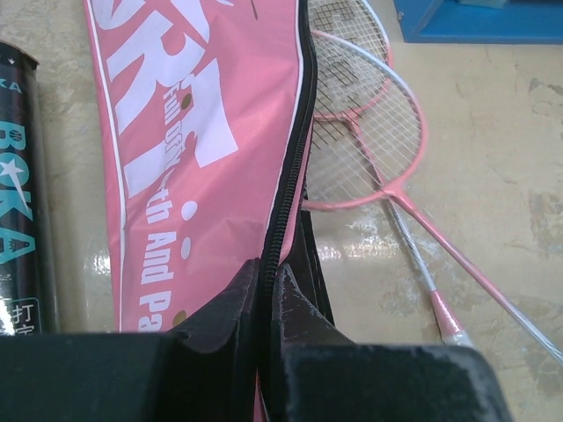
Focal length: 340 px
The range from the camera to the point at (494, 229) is 392 millimeters.
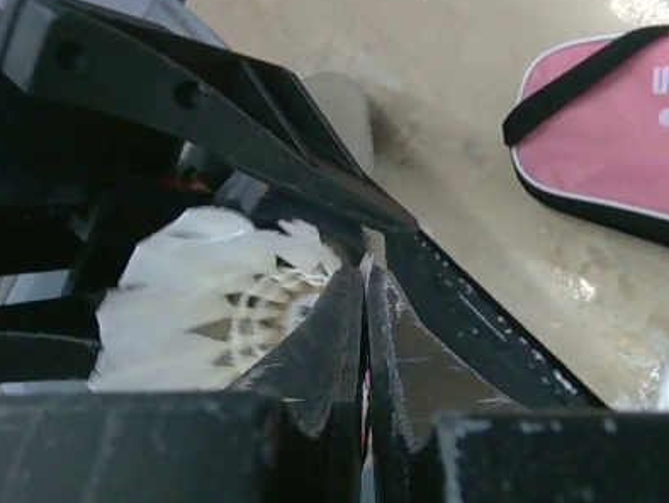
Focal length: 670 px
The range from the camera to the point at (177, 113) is 182 millimeters.
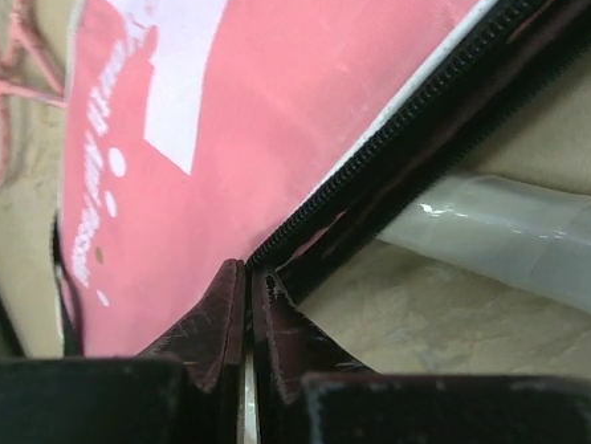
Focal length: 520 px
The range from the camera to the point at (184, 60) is 176 millimeters.
